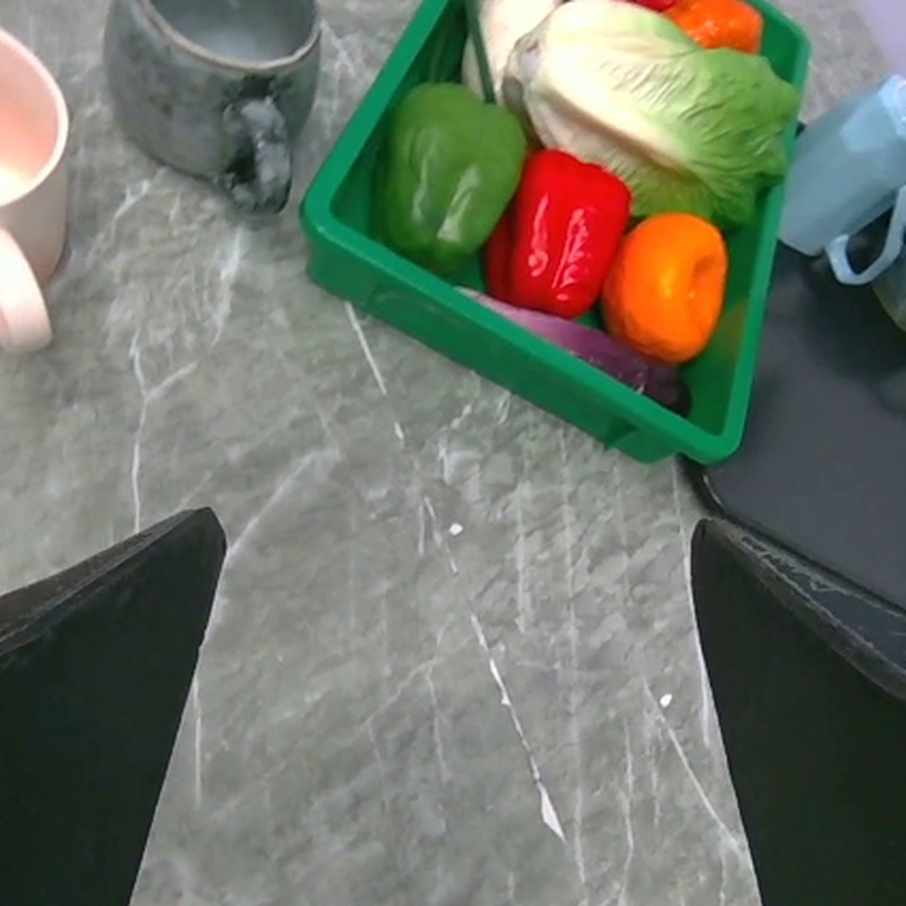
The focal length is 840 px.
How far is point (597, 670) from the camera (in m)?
0.42
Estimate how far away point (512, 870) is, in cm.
37.0
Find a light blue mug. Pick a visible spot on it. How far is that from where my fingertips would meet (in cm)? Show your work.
Where the fingertips would meet: pixel (452, 535), depth ≈ 14.9 cm
Light blue mug: pixel (860, 163), depth ≈ 53.4 cm
Forward = object depth - fingertip depth = 53.4 - 14.9 = 38.5 cm
Right of the fingertips ≈ 24.7 cm
Down from the fingertips ≈ -19.4 cm
Distance = sqrt(forward^2 + right^2 + down^2) = sqrt(38.5^2 + 24.7^2 + (-19.4)^2) = 49.7 cm
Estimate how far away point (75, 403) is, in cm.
35.8
